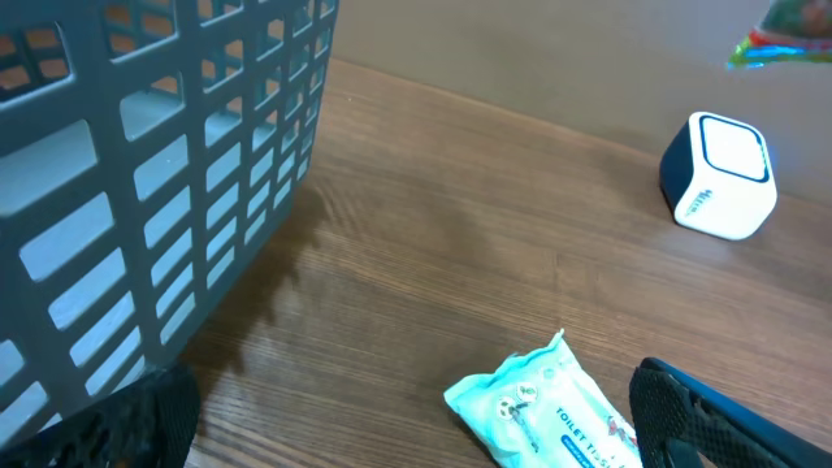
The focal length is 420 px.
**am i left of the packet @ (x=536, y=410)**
Yes

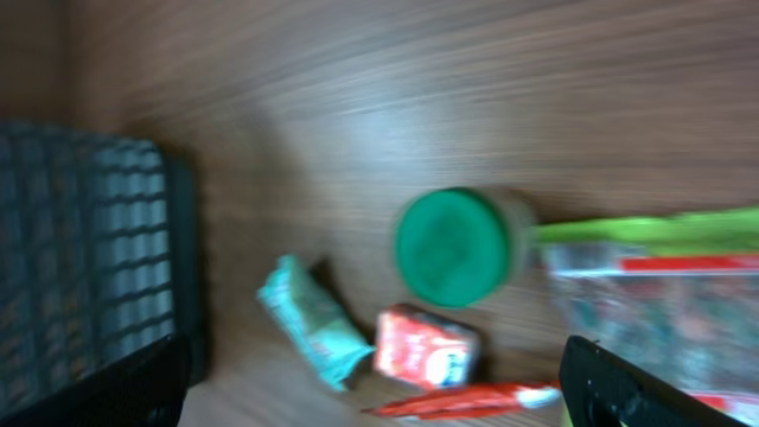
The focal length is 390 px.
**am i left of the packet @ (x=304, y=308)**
No

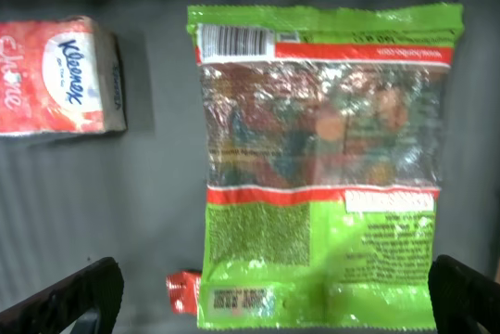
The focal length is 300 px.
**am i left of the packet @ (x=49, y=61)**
No

